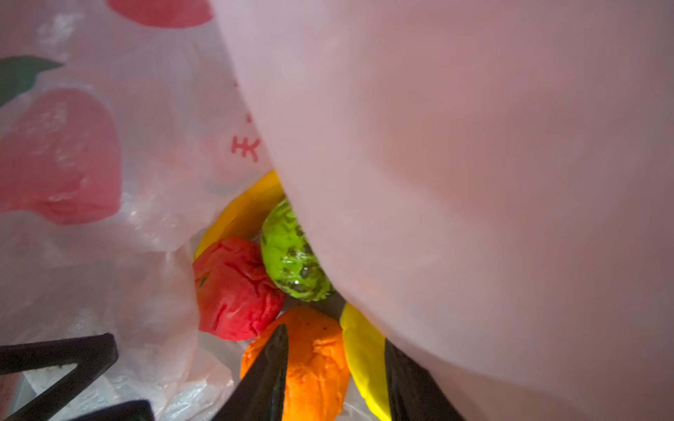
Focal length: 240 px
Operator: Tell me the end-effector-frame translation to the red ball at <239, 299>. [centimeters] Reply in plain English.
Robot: Move the gripper 6 centimeters left, 3 centimeters down and 5 centimeters forward.
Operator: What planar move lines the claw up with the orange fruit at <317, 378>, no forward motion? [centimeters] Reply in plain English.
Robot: Just 1 centimeter left and 6 centimeters down.
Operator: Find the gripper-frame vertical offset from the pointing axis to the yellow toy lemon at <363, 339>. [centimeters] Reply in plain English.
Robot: Move 3 centimeters down.
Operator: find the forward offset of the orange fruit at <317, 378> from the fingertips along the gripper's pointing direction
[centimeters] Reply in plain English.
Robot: Around 2 centimeters to go.
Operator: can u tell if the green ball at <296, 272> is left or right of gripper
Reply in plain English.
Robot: It's left for the green ball at <296, 272>.
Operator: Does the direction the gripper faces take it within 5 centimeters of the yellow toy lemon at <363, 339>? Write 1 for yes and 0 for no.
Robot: 1
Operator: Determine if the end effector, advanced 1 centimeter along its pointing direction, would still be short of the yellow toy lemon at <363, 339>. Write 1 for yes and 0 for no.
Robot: 1
